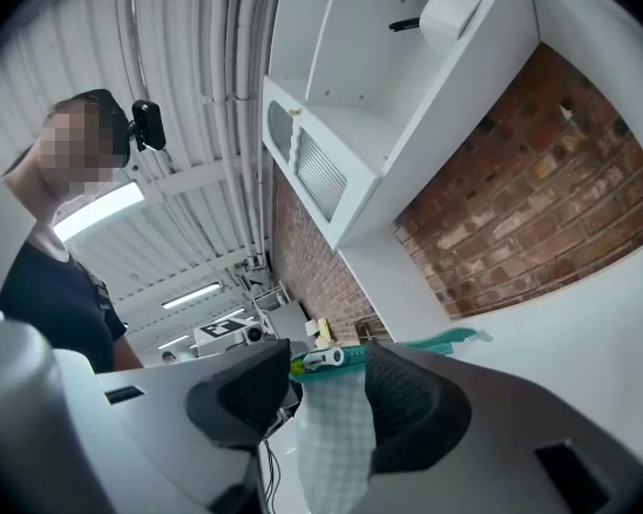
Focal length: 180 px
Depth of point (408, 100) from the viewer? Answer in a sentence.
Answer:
From the viewpoint of this photo, point (408, 100) is 0.366 metres away.
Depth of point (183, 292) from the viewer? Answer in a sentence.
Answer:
From the viewpoint of this photo, point (183, 292) is 3.365 metres away.
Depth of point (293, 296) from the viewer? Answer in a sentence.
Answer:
From the viewpoint of this photo, point (293, 296) is 3.074 metres away.
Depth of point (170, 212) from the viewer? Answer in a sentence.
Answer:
From the viewpoint of this photo, point (170, 212) is 1.808 metres away.
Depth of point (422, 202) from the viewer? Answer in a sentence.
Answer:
From the viewpoint of this photo, point (422, 202) is 0.548 metres away.
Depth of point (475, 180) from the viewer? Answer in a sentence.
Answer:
From the viewpoint of this photo, point (475, 180) is 0.371 metres away.
